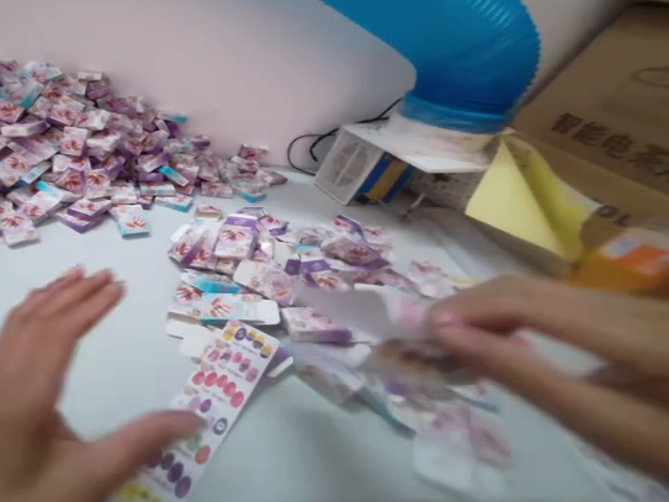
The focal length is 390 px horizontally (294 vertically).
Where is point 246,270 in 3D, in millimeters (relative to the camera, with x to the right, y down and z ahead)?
(-103, 34, 492)

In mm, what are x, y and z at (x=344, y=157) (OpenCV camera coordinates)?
(23, -244, 823)

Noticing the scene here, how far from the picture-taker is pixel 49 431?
15.3 centimetres

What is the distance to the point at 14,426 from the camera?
145mm

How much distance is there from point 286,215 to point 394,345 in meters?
0.524

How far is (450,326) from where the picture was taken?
0.707 ft

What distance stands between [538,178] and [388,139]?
24.4 centimetres

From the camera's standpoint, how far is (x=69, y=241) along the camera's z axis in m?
0.474

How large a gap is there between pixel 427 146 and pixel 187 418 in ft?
2.071

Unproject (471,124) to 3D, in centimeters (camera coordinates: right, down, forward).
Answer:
(20.0, -25.9, 68.4)

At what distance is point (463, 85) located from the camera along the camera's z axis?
619mm

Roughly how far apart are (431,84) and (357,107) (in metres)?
0.215

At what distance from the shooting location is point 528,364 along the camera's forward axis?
0.673 feet

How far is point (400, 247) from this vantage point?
2.517 feet

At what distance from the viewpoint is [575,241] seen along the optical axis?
2.607ft

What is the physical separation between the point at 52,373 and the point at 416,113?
2.236 ft

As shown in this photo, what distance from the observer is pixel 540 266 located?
86.6 cm

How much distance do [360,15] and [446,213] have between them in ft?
1.766
